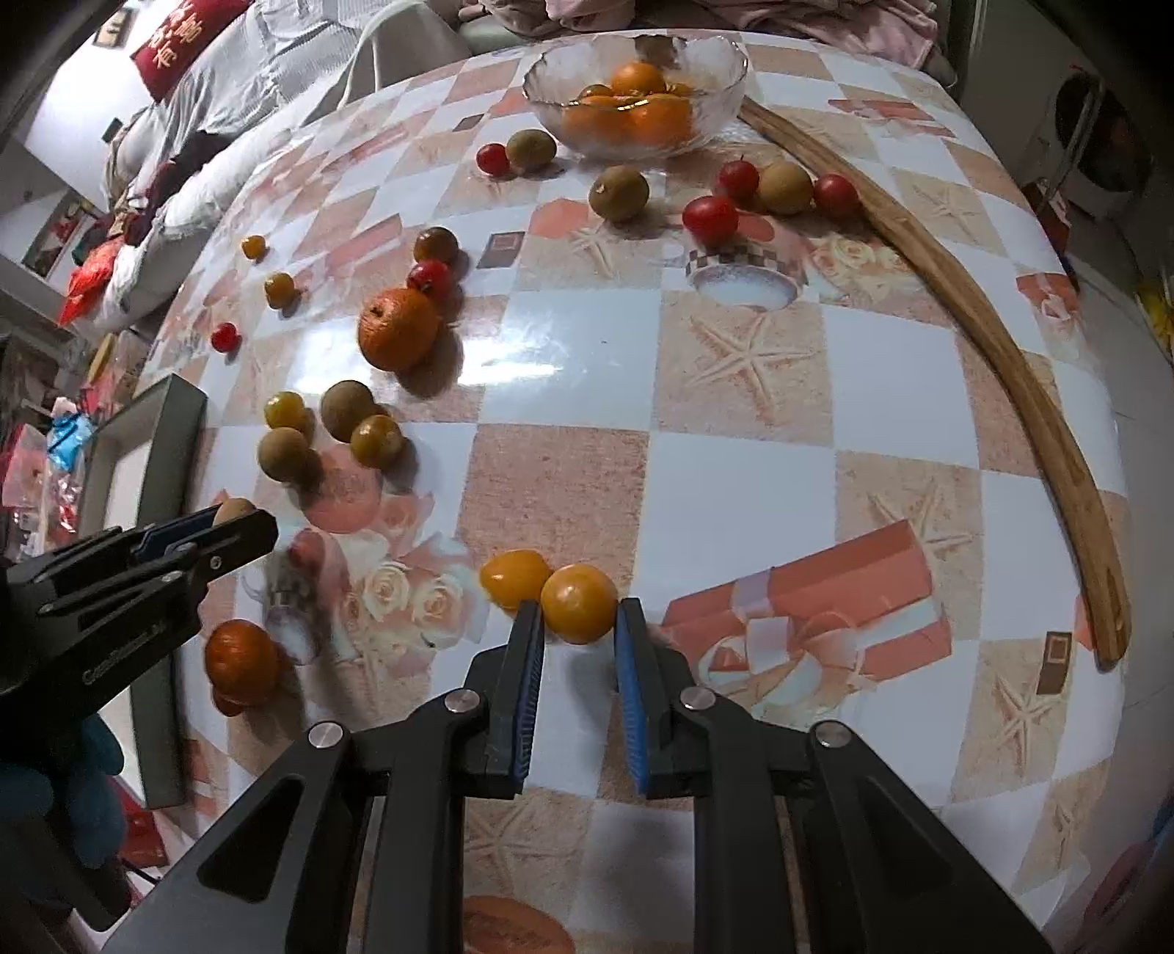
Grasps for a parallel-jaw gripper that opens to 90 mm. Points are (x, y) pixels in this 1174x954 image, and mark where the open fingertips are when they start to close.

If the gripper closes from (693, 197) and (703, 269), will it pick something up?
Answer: Yes

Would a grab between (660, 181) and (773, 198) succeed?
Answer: No

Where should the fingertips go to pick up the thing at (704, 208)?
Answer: [[693, 195], [741, 269]]

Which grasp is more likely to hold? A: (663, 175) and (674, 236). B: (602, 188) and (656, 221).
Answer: B

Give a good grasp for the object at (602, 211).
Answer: [[583, 189], [666, 229]]

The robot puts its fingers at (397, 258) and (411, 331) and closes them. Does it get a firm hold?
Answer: No

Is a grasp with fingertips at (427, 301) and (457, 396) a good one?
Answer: No

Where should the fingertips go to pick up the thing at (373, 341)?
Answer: [[346, 354], [488, 317]]

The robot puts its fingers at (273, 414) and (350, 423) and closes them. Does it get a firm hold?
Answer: No

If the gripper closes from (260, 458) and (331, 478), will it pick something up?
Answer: Yes

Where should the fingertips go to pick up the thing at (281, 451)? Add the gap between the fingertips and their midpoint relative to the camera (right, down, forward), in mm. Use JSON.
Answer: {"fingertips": [[266, 498], [323, 414]], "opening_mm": 51, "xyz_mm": [-134, -21, 184]}

